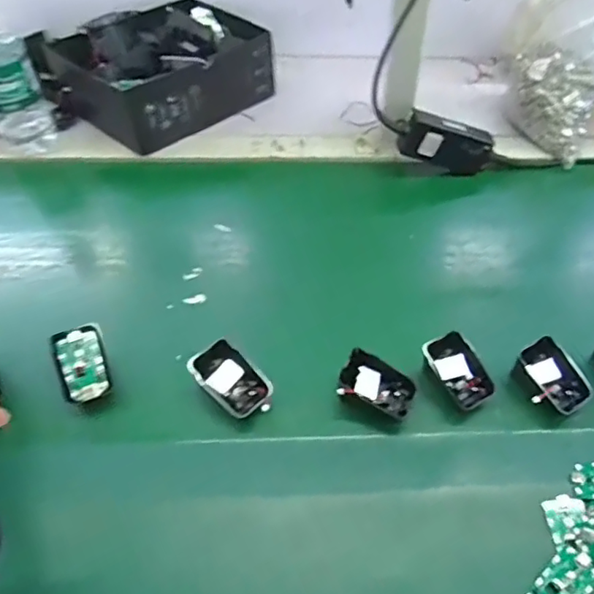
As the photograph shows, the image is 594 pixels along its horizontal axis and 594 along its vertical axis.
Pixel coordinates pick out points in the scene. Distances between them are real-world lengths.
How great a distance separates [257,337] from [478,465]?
237 mm

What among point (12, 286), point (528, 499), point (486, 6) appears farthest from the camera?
point (486, 6)

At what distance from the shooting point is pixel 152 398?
0.541 metres

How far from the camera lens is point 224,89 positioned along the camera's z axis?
2.559ft

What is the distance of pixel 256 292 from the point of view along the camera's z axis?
23.77 inches

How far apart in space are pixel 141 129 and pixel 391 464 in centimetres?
50.0

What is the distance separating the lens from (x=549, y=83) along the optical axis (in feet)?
2.365

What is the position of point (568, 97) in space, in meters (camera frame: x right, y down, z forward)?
(0.351, -0.257, 0.720)

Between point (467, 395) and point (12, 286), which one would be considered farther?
point (12, 286)

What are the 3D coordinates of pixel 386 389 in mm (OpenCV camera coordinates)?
(81, 84, 508)

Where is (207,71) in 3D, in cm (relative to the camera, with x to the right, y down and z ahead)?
(-11.3, -29.0, 75.0)

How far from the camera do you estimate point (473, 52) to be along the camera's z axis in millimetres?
983

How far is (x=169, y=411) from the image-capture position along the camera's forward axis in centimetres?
53.8

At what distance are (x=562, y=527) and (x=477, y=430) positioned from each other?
105 millimetres

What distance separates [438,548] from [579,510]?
4.84 inches

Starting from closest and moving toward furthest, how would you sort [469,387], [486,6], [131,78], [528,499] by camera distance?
[528,499], [469,387], [131,78], [486,6]

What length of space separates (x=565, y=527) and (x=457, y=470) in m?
0.096

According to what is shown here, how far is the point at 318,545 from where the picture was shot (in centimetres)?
51.1

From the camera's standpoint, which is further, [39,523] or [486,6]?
[486,6]

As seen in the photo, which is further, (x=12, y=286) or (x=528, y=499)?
(x=12, y=286)

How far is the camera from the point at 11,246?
2.173ft

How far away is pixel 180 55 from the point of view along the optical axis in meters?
0.779

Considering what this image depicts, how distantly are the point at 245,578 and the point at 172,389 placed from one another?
182 millimetres
